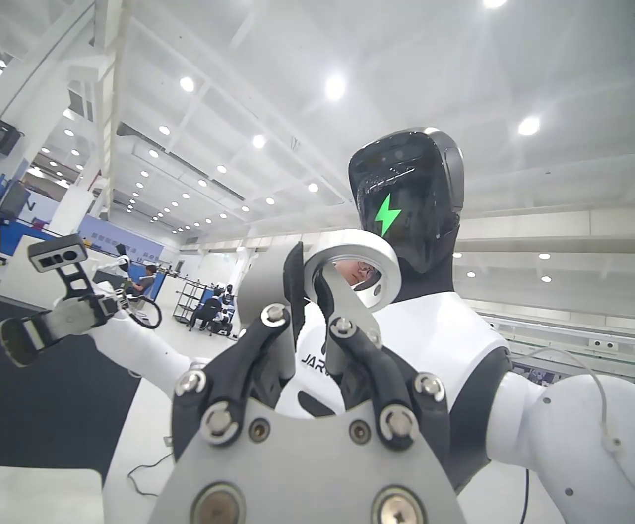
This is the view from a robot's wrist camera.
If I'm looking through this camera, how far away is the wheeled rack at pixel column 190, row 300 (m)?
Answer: 6.10 metres.
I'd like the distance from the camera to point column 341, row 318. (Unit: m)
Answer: 0.09 metres.
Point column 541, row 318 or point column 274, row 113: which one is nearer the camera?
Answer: Point column 274, row 113.
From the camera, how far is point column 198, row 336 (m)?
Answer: 5.23 metres.
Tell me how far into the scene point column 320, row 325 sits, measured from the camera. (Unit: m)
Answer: 0.33 metres.
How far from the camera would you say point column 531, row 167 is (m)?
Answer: 4.12 metres.
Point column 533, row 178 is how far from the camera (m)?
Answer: 4.27 metres.
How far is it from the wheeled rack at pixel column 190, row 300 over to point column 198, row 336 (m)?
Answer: 1.26 metres.
